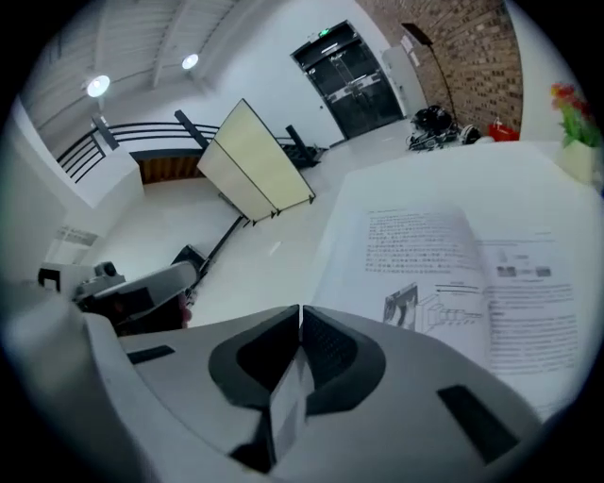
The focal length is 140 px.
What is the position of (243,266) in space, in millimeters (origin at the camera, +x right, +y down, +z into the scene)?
(-933, 461, 2131)

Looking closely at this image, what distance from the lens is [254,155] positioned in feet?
6.47

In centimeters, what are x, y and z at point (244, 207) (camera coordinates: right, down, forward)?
(-128.3, -67.1, 297.9)

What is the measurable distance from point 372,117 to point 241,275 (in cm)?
527.3

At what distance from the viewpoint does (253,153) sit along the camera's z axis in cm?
195.2

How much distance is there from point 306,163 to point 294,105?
2081 millimetres

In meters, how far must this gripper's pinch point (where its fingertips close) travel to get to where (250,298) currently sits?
1.65

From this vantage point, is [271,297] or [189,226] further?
[189,226]

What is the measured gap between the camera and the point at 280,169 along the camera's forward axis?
207.7 centimetres

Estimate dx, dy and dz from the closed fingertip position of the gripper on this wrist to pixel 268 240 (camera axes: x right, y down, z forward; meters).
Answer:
(-0.550, -0.010, 2.149)

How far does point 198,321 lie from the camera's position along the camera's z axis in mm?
1811

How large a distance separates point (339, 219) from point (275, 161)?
6.738 feet

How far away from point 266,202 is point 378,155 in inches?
89.41

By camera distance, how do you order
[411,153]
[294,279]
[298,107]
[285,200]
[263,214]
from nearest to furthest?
[294,279] < [411,153] < [285,200] < [263,214] < [298,107]

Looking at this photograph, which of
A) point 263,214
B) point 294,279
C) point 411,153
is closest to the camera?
point 294,279

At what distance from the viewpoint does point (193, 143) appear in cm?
299.7

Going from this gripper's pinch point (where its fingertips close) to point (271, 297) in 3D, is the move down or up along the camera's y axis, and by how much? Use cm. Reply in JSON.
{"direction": "down", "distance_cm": 55.0}

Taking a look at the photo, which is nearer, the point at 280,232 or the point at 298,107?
the point at 280,232

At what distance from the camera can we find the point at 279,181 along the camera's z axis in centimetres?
226.4

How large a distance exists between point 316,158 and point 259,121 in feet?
9.27

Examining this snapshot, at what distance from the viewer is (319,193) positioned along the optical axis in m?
2.37

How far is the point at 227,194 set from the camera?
2.79 m

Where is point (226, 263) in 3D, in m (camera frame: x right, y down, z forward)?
(-1.565, 0.535, 2.665)

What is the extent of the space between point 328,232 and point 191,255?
3652 mm

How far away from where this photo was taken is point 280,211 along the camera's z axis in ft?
9.26

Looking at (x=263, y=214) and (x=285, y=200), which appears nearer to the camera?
(x=285, y=200)

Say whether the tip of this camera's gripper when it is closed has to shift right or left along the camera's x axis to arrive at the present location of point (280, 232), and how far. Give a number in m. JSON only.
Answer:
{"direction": "left", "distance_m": 0.339}
